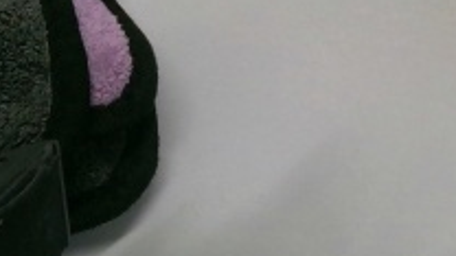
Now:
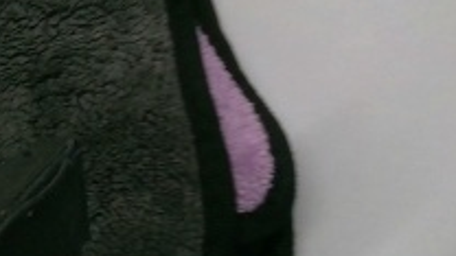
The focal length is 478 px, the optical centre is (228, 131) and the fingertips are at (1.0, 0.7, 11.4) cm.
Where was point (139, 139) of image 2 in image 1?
out of view
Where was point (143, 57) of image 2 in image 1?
out of view
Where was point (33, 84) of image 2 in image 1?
out of view
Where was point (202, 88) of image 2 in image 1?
[65, 1]
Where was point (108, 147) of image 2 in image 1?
out of view
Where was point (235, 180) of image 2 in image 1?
[92, 76]
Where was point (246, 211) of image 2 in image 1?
[101, 103]
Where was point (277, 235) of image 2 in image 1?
[137, 127]
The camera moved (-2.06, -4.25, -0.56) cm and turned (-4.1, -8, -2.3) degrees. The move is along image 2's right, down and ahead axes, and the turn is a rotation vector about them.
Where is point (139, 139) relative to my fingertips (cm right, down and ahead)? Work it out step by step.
In image 1: out of view, so can't triangulate
Estimated depth ≈ 15.3 cm
Right of the camera = (x - centre x) * depth / focal length = (139 - 228) * 15.3 / 478 = -2.8 cm
Down from the camera = (y - centre y) * depth / focal length = (139 - 131) * 15.3 / 478 = 0.3 cm
Offset = (right, down, depth) - fingertips = (-2.8, 0.3, 15.3) - (1.0, 0.7, 11.4) = (-3.8, -0.4, 3.9) cm
Between the fingers? no
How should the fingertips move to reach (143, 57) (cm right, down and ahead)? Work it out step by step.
In image 1: out of view, so can't triangulate
Estimated depth ≈ 16.8 cm
Right of the camera = (x - centre x) * depth / focal length = (143 - 228) * 16.8 / 478 = -3.0 cm
Down from the camera = (y - centre y) * depth / focal length = (57 - 131) * 16.8 / 478 = -2.6 cm
Offset = (right, down, depth) - fingertips = (-3.0, -2.6, 16.8) - (1.0, 0.7, 11.4) = (-4.0, -3.3, 5.4) cm
Between the fingers? no
